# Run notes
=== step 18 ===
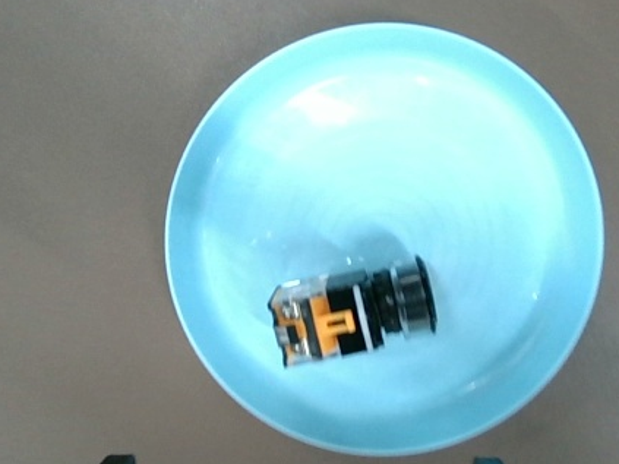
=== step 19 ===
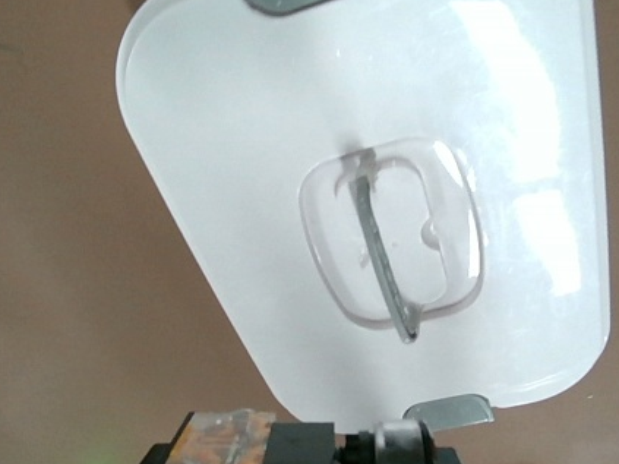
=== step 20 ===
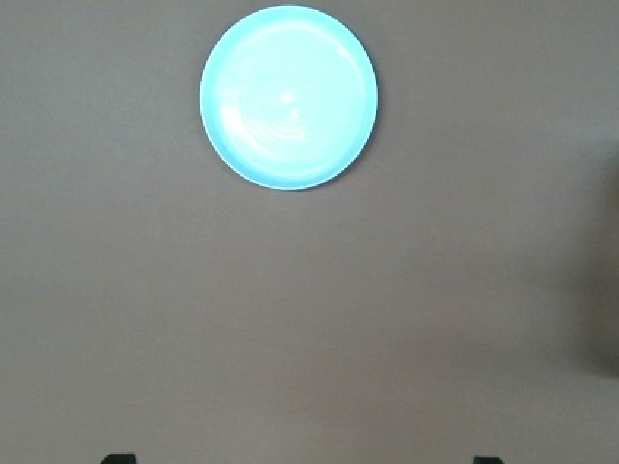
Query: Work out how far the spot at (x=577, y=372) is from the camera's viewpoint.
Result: 23.9 inches
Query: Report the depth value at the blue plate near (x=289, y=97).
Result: 24.2 inches
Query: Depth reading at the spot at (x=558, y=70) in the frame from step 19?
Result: 10.7 inches
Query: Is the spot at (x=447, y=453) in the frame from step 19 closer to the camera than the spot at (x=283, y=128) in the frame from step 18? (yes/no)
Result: Yes
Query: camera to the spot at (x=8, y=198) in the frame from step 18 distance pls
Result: 10.7 inches
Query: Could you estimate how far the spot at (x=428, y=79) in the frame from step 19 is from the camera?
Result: 11.0 inches
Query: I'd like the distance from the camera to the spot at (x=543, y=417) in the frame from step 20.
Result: 24.2 inches
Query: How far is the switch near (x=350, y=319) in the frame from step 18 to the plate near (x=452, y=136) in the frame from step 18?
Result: 3.6 inches
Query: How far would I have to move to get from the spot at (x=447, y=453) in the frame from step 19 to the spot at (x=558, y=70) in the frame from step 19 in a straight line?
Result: 8.0 inches
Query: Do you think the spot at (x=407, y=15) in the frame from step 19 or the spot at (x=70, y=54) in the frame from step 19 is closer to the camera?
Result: The spot at (x=407, y=15) in the frame from step 19
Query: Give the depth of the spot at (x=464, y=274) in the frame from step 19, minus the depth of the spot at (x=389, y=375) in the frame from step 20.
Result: -11.6 inches
